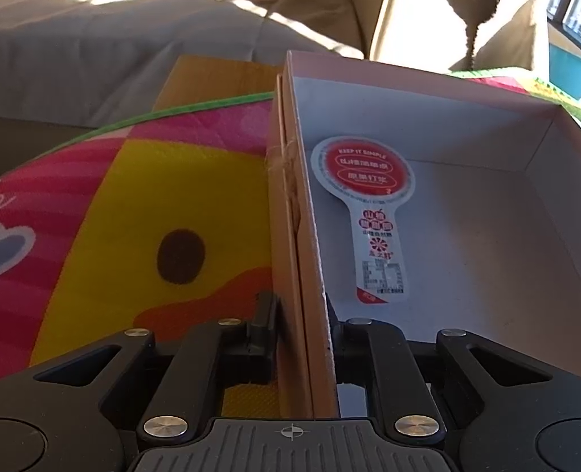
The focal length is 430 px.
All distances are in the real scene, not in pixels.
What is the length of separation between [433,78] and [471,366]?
0.200 metres

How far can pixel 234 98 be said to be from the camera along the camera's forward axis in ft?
0.976

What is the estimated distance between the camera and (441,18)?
0.551m

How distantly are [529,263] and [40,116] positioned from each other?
757mm

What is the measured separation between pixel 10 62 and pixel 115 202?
0.596m

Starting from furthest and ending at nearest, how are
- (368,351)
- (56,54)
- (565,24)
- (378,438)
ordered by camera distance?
(565,24), (56,54), (368,351), (378,438)

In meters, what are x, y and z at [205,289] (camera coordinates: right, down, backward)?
(-0.037, 0.024, -0.184)

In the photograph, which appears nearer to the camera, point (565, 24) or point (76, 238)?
point (76, 238)

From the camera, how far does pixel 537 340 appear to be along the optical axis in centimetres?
18.3

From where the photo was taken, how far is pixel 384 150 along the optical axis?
25.1cm

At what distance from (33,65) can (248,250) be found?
62.5 centimetres

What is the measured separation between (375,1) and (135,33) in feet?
1.239

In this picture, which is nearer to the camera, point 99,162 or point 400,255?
point 400,255

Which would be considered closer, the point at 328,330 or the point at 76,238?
the point at 328,330

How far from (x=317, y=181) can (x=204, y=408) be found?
17.6 centimetres

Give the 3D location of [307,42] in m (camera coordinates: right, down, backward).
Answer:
(0.026, -0.295, -0.607)

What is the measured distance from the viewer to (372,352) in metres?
0.087

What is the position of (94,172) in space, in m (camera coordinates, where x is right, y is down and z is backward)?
(-0.110, -0.034, -0.219)

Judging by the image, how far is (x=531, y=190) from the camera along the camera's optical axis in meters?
0.261

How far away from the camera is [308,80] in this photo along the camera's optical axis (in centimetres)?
22.3

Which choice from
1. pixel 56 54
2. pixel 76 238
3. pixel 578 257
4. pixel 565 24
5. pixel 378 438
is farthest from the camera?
pixel 565 24

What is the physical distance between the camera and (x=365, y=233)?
0.681 feet

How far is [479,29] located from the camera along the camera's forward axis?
0.551m
